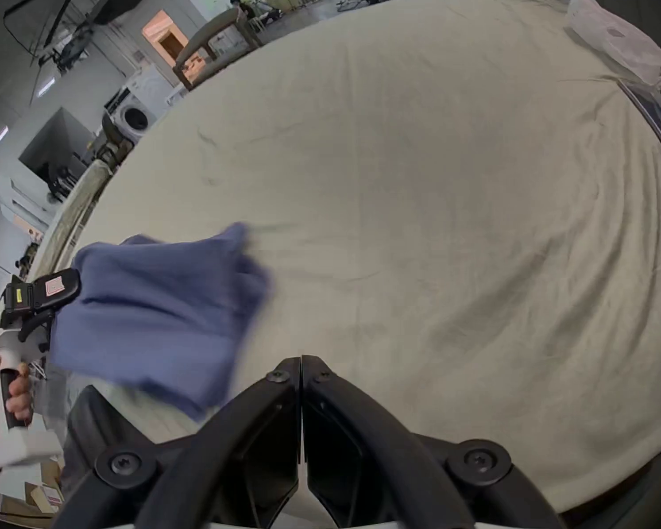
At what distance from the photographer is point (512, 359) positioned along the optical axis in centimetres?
11.2

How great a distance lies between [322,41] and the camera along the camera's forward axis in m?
0.438

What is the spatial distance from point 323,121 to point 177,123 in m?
0.636

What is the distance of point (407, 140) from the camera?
0.205 meters

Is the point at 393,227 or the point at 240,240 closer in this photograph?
the point at 393,227

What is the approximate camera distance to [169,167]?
41.6 cm

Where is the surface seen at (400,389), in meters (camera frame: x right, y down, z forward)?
(0.040, 0.071, 0.130)

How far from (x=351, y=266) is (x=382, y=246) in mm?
26

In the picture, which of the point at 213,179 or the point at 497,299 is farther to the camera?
the point at 213,179

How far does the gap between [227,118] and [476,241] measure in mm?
462

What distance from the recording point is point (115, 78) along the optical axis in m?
3.971

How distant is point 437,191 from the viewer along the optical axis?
17.3cm

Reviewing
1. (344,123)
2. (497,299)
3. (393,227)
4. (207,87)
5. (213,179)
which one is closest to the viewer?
(497,299)

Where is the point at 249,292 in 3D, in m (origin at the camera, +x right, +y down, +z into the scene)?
(-0.064, 0.022, 0.190)

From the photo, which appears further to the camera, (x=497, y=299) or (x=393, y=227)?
(x=393, y=227)

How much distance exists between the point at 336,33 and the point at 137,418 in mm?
817

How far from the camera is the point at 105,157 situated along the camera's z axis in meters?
1.699

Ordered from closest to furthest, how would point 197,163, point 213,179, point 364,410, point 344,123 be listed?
point 364,410 → point 344,123 → point 213,179 → point 197,163

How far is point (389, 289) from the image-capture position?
158 mm

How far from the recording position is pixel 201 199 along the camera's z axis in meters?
0.294

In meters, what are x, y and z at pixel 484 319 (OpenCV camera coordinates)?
(0.089, 0.033, 0.127)

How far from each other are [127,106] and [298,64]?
291.0 cm

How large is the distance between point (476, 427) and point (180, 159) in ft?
1.849
